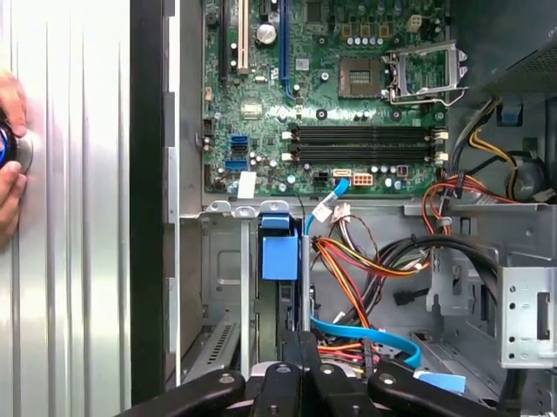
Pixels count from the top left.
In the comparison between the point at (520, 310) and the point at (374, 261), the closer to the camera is the point at (520, 310).
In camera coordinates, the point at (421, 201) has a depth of 14.1 inches.
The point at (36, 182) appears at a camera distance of 14.7 inches.
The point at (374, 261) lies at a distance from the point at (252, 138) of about 6.7 inches.
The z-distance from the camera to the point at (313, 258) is 14.2 inches.
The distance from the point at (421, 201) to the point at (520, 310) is 6.7 inches.
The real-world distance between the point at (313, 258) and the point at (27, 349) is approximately 13.0 inches.
